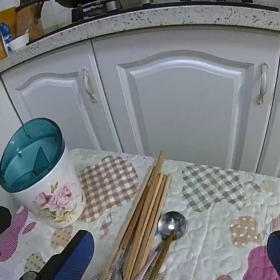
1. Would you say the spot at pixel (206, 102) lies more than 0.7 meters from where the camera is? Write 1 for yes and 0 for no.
0
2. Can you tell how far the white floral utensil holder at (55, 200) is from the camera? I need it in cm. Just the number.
26.2
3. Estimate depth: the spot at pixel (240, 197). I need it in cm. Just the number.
27.1
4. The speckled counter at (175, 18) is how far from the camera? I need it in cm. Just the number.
36.1
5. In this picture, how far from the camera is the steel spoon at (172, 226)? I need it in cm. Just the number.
24.9
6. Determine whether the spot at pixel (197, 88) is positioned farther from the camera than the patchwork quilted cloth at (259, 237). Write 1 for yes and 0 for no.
1
